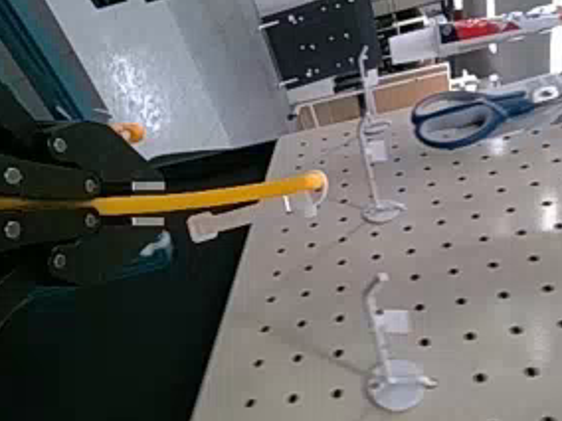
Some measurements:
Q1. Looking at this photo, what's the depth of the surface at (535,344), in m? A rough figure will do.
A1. 0.24 m

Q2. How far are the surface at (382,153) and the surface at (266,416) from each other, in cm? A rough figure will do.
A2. 21 cm

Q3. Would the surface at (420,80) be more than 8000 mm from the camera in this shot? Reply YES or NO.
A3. NO

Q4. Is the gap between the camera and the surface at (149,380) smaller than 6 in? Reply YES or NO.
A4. NO

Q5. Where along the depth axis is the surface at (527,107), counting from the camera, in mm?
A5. 290 mm

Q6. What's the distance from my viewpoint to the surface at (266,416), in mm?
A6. 269 mm

